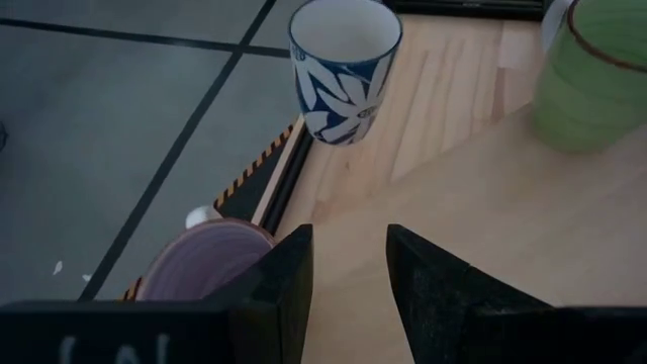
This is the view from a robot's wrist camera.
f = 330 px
Relative to the wooden board located at 533,210, is steering to the left a move toward or away from it? away from
If the gripper's lateral error is its position minus the green mug located at 591,84's, with rightward positive in the camera view, is that error positive or negative? negative
Should a rope on the green mug located at 591,84 be pulled leftwards to centre it in the frame? yes
